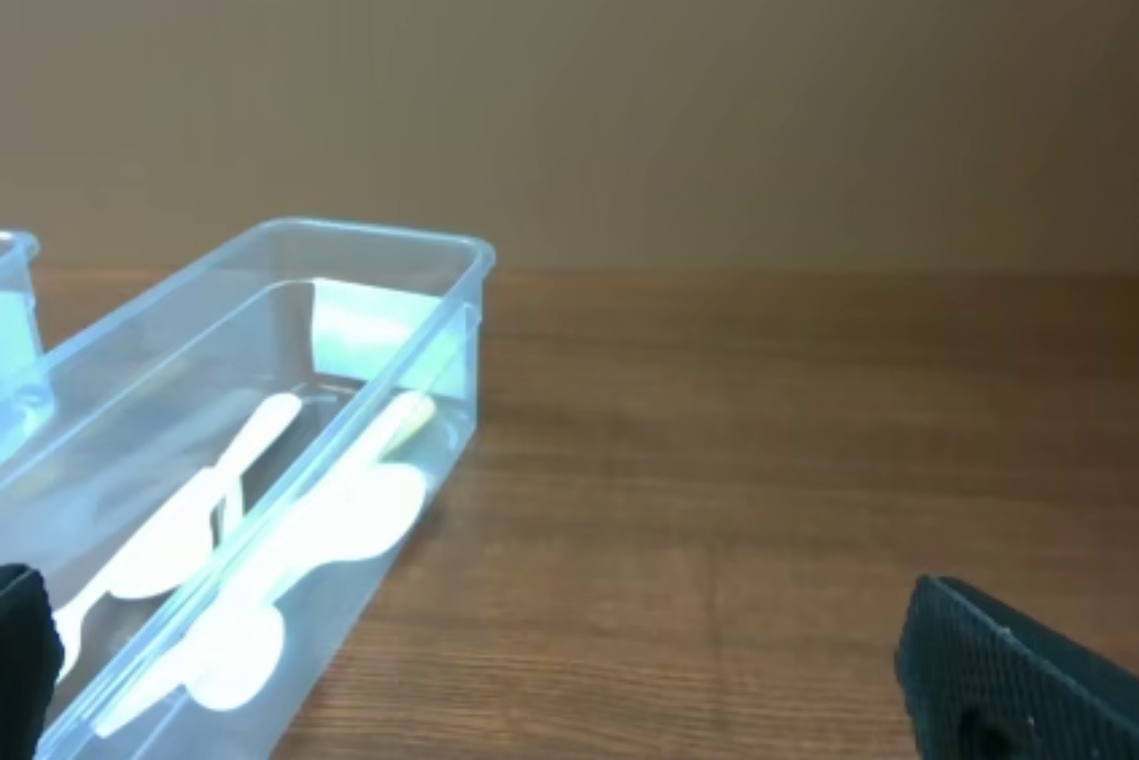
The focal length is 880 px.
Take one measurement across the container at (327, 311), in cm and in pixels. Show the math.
Physical size ≈ 14.3 cm
Edges: (48, 401), (303, 697)
Size in pixels = √((303 − 48)² + (697 − 401)²) = 391 px
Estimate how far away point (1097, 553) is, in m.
0.356
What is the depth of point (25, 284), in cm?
43.2
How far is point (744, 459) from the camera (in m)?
0.419
